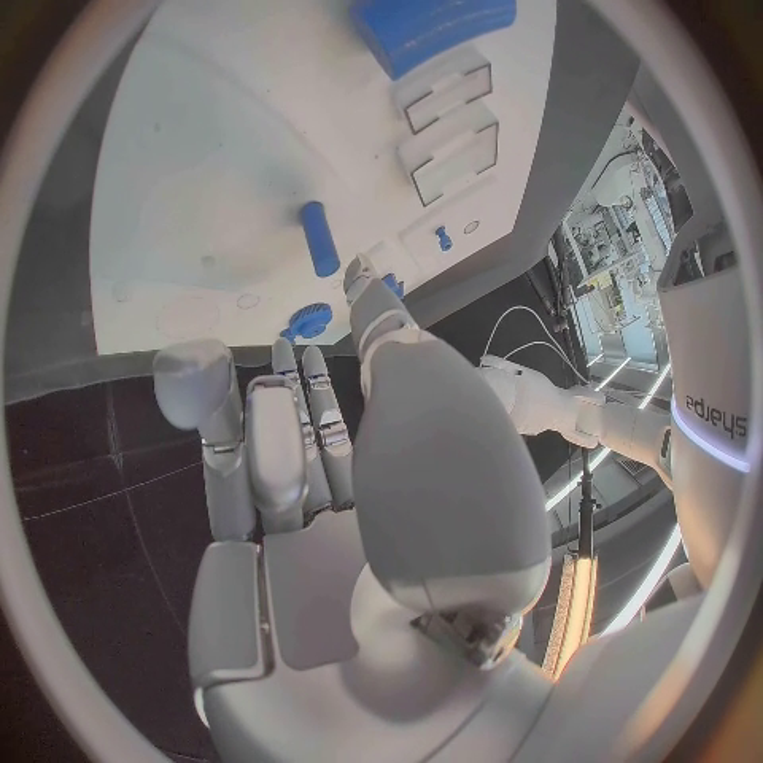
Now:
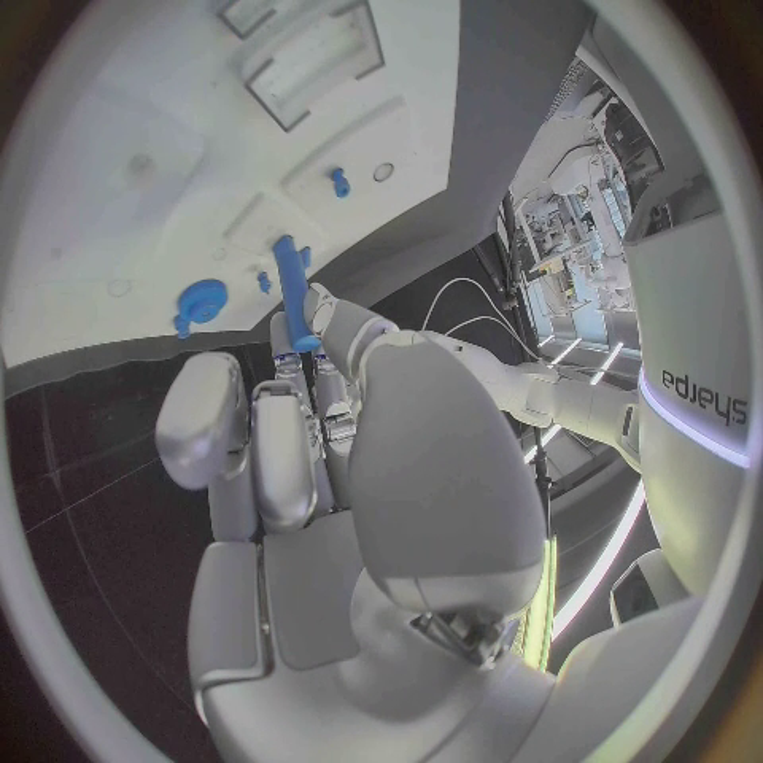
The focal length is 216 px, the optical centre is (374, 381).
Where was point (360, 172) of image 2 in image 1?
[456, 229]
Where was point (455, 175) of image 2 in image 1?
[520, 221]
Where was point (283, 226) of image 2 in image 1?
[390, 266]
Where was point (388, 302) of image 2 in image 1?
[449, 326]
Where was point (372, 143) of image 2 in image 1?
[468, 208]
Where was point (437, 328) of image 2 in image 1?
[497, 352]
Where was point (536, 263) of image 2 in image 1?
[584, 277]
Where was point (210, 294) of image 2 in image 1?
[321, 316]
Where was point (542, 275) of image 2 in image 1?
[590, 291]
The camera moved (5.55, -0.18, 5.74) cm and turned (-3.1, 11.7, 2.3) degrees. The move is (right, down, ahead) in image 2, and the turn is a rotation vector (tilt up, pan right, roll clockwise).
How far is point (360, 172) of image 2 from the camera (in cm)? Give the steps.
In image 1: (456, 229)
Lens distortion: too large to triangulate
Estimated depth ≈ 16.4 cm
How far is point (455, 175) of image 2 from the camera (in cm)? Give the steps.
In image 1: (520, 221)
Lens distortion: too large to triangulate
Estimated depth ≈ 23.1 cm
